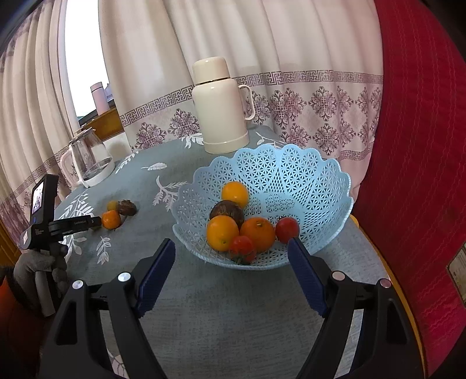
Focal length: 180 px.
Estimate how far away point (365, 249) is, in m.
0.150
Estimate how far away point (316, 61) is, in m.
0.512
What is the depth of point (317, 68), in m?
0.525
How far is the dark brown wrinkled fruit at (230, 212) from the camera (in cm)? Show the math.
True span ~ 4.0 cm
Edge pixels: (213, 207), (244, 217)
Apparent span = sqrt((244 - 213)**2 + (217 - 207)**2) = 33 px
Depth = focal length * true span / apparent span = 180 * 4.0 / 33 = 21.8 cm
